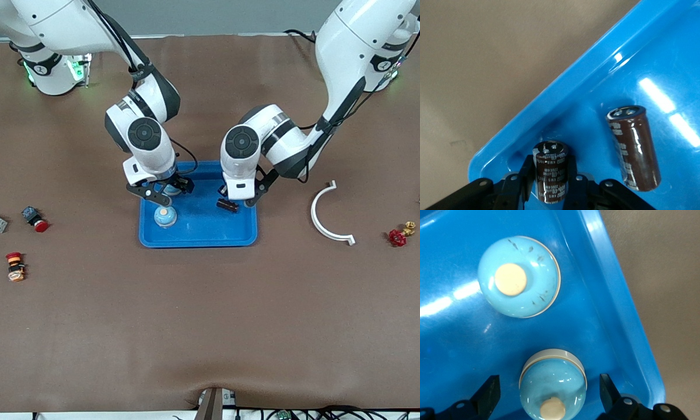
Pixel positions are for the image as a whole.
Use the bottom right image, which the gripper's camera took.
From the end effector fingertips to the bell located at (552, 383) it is 1.3in.
